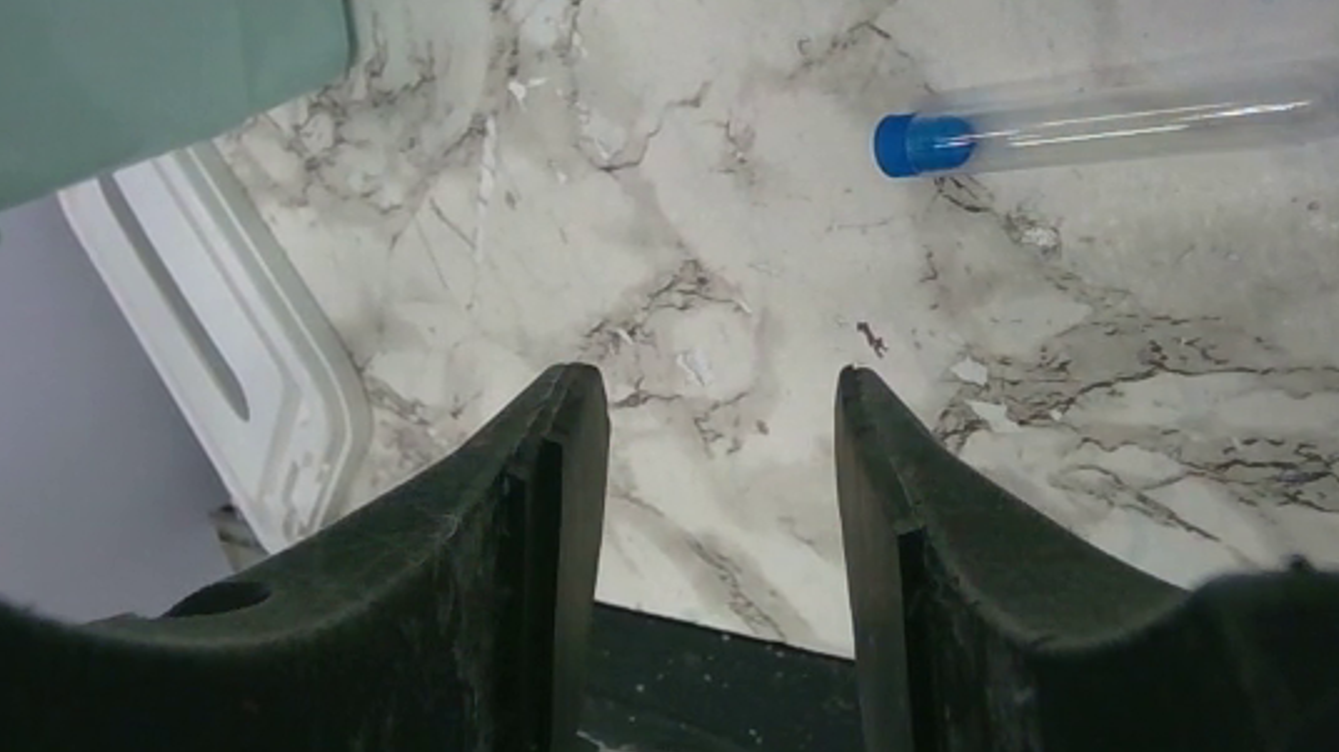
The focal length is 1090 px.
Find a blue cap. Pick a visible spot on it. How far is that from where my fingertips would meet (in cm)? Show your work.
Where the fingertips would meet: pixel (716, 392), depth ≈ 14.9 cm
Blue cap: pixel (923, 146), depth ≈ 20.6 cm
Ahead = object depth − fingertip depth = 20.6 − 14.9 = 5.7 cm
Right of the fingertips ≈ 3.7 cm
Down from the fingertips ≈ -3.9 cm
Distance = √(ahead² + right² + down²) = √(5.7² + 3.7² + (-3.9)²) = 7.8 cm
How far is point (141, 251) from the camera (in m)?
0.576
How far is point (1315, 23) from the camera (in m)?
0.162
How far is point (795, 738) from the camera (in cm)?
33.0
